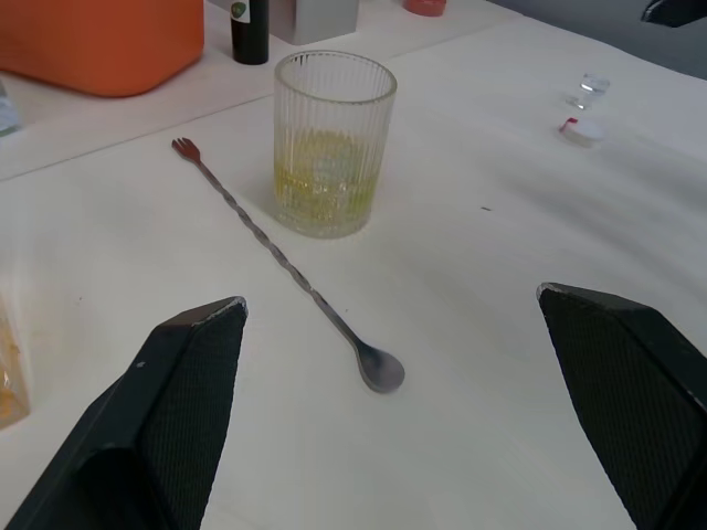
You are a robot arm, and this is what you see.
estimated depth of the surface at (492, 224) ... 12.5 in
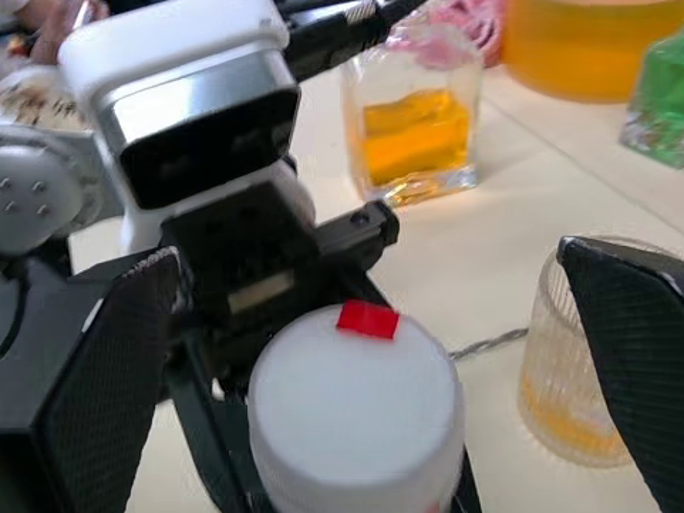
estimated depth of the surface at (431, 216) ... 16.6 in
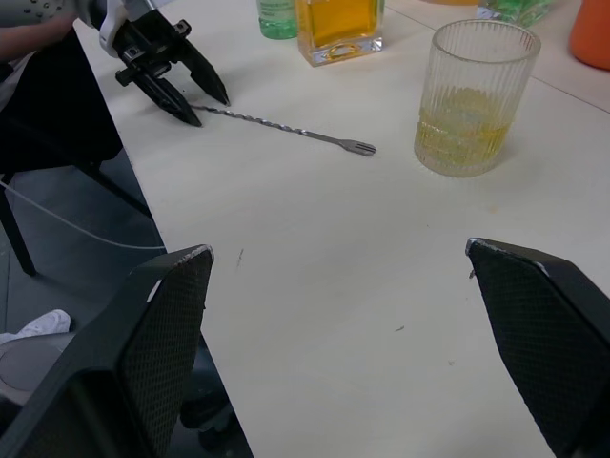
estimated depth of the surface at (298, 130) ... 13.7 in
